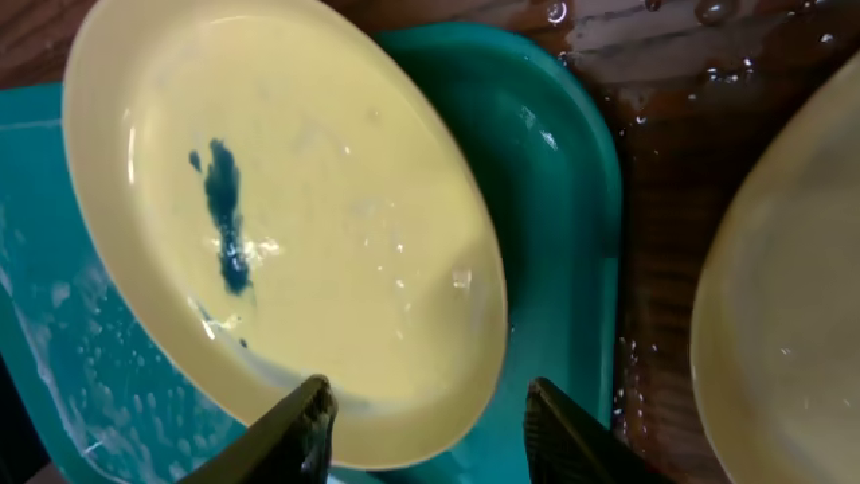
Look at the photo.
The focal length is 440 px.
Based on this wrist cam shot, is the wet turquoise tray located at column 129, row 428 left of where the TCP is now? Yes.
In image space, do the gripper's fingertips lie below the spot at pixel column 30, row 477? No.
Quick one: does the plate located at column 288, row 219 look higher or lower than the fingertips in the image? In the image, the plate located at column 288, row 219 appears higher than the fingertips.
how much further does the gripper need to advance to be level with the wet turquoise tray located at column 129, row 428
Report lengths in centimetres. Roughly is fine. 15cm.
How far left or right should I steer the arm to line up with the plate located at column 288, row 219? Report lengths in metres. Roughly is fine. Close to 0.05m left.
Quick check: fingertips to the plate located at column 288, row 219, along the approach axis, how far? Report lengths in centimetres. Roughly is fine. Something like 8cm.
